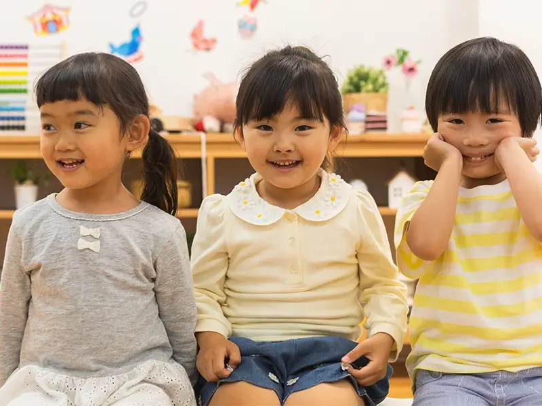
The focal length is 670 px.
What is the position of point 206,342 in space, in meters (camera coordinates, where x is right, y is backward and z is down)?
(-0.12, -1.27, 0.26)

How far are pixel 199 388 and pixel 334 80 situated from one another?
2.18ft

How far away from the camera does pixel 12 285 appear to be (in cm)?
121

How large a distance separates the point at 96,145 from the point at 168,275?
0.27 meters

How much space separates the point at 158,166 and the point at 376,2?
1948 millimetres

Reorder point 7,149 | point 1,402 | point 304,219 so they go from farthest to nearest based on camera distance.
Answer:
point 7,149, point 304,219, point 1,402

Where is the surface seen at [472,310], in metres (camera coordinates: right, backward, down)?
(0.37, -1.22, 0.20)

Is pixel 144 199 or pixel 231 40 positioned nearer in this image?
pixel 144 199

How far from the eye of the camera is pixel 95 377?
1.16 metres

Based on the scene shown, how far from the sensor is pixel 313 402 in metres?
1.15

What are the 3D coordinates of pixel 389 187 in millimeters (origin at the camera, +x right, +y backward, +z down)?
(486, -2743, -65)

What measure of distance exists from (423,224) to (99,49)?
2.21 metres

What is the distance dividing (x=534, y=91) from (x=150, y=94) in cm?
205

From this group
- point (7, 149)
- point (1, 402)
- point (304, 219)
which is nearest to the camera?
point (1, 402)

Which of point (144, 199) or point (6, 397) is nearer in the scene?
point (6, 397)

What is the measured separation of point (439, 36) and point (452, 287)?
6.70 ft

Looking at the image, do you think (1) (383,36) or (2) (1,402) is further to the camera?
(1) (383,36)

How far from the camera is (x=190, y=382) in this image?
1.27 m

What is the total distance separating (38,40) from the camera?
9.86 feet

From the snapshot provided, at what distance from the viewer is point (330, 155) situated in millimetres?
1575

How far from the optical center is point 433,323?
4.13 feet

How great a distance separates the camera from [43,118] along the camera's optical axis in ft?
4.04

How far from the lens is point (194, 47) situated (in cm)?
303
